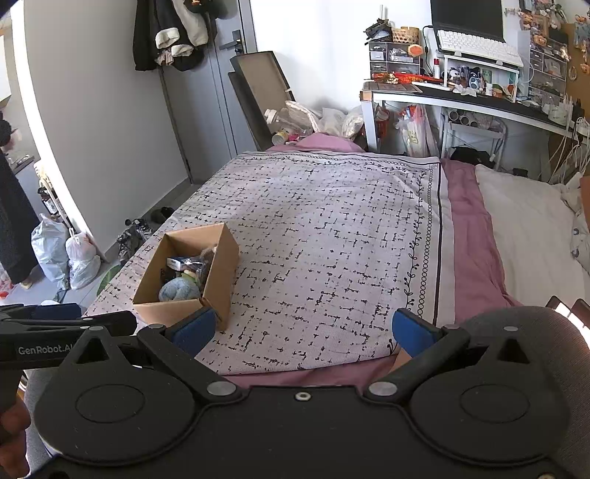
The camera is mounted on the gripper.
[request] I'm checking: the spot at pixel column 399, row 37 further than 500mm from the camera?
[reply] Yes
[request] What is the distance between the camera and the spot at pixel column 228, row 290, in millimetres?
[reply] 482mm
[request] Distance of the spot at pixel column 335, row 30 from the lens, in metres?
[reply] 0.990m
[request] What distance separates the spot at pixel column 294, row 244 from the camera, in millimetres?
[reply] 575mm
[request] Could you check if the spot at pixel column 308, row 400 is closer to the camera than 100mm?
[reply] Yes
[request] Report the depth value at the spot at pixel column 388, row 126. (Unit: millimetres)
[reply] 1035mm
